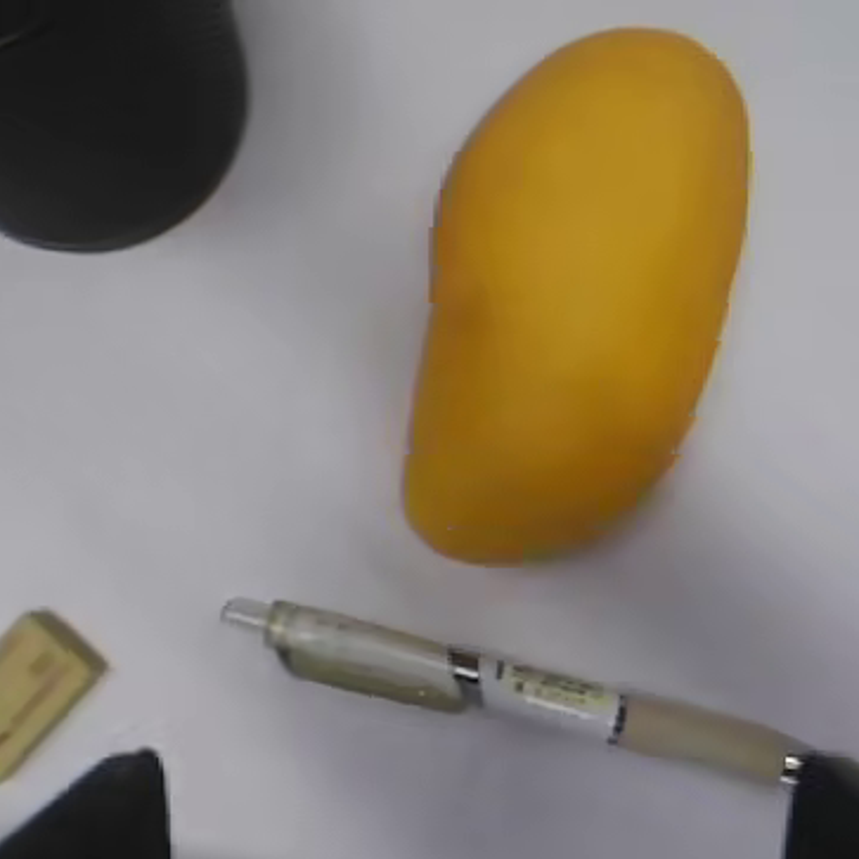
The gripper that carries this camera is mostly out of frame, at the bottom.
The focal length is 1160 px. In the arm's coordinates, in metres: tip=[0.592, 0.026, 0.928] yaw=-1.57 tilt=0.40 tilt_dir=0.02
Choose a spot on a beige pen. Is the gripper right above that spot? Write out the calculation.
Beige pen: pixel (507, 687)
Spot straight below the gripper: (463, 687)
Gap right in the picture ≈ 0.010 m
Gap up in the picture ≈ 0.000 m
Picture right, in the arm's axes = (cos(yaw), sin(yaw)) = (cos(-1.57), sin(-1.57)) = (0.001, -1.000)
Picture up, in the arm's axes = (-sin(yaw), cos(yaw)) = (1.000, 0.001)
Move = gap right × picture right + gap up × picture up = 0.010 × (0.001, -1.000) + 0.000 × (1.000, 0.001) = (0.000, -0.010) m
New position = tip + move = (0.592, 0.026) + (0.000, -0.010) = (0.592, 0.016) m
Length of the move = √(0.000² + (-0.010)²) = 0.010 m
Lined up (within 0.02 m)? 0.010 < 0.02, so yes
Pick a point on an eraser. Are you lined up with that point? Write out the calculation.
Eraser: pixel (17, 692)
Spot straight below the gripper: (463, 687)
Gap right in the picture ≈ -0.096 m
Gap up in the picture ≈ -0.002 m
Picture right, in the arm's axes = (cos(yaw), sin(yaw)) = (cos(-1.57), sin(-1.57)) = (0.001, -1.000)
Picture up, in the arm's axes = (-sin(yaw), cos(yaw)) = (1.000, 0.001)
Move = gap right × picture right + gap up × picture up = -0.096 × (0.001, -1.000) + (-0.002) × (1.000, 0.001) = (-0.002, 0.096) m
New position = tip + move = (0.592, 0.026) + (-0.002, 0.096) = (0.590, 0.122) m
Length of the move = √((-0.002)² + 0.096²) = 0.096 m
Lined up (within 0.02 m)? 0.096 ≥ 0.02, so no
